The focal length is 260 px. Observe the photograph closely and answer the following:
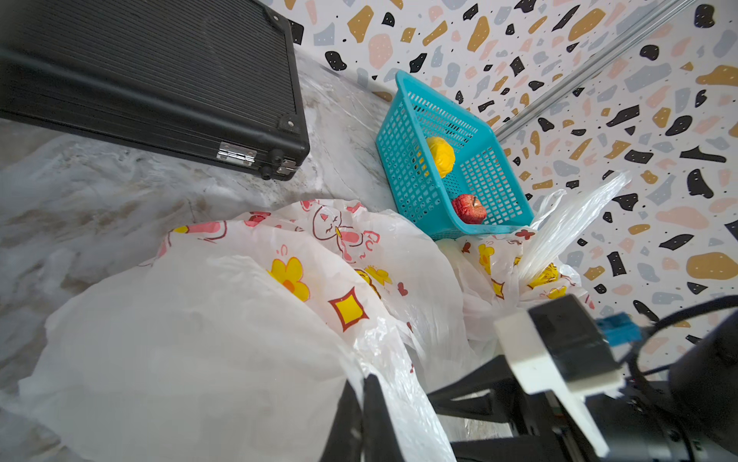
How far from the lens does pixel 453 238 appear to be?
1.263 ft

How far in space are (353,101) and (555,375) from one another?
1.538ft

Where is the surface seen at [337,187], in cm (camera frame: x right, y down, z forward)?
(-4.4, -5.6, 36.6)

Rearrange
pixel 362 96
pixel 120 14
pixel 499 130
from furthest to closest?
pixel 499 130
pixel 362 96
pixel 120 14

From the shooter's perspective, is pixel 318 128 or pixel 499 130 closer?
pixel 318 128

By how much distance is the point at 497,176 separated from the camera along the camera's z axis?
0.594 meters

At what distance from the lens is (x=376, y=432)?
0.214 feet

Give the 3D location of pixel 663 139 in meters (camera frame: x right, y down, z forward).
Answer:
(0.634, -0.185, 0.575)

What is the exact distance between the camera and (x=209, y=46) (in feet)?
0.798

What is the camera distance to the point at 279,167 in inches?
11.08

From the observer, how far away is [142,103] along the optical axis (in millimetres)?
191

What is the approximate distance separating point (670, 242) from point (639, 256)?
0.053m

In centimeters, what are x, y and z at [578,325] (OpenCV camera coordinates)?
(10.5, 4.4, 13.0)

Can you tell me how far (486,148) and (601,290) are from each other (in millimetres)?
426

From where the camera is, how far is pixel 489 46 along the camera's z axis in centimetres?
55.3

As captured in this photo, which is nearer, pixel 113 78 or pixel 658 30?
pixel 113 78

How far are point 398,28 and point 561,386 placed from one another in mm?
536

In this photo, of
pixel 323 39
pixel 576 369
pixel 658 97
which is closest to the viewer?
pixel 576 369

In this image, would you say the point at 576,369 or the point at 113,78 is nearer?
the point at 576,369

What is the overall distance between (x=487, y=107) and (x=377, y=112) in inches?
14.61

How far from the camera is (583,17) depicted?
0.550 meters

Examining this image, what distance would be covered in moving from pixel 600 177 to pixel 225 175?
2.662 ft

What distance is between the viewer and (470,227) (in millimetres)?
339
